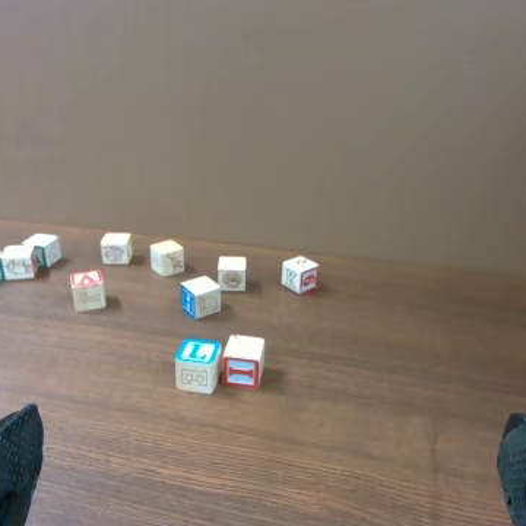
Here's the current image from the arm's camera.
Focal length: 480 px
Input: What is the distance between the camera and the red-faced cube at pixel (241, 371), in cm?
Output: The red-faced cube at pixel (241, 371) sits about 38.0 centimeters away.
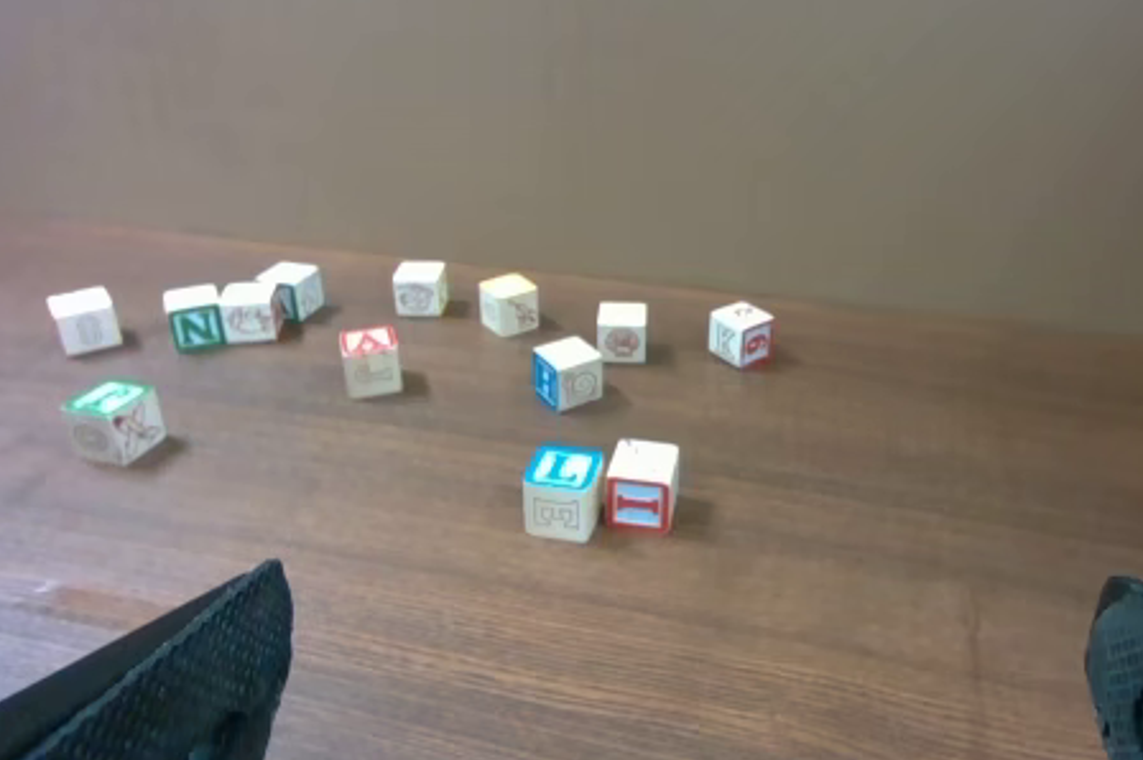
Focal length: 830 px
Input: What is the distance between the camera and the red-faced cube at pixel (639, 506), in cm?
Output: The red-faced cube at pixel (639, 506) sits about 38.1 centimeters away.
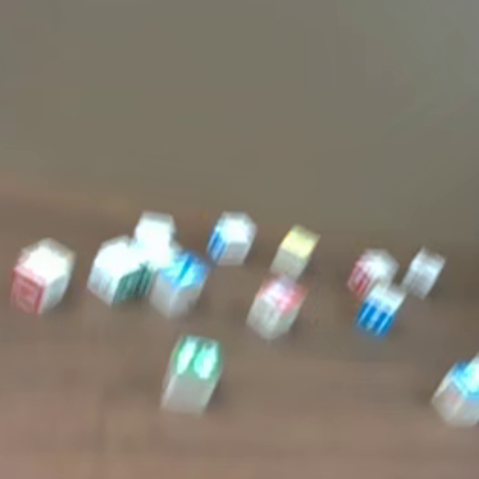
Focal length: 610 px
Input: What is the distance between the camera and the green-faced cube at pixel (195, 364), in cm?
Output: The green-faced cube at pixel (195, 364) sits about 40.9 centimeters away.
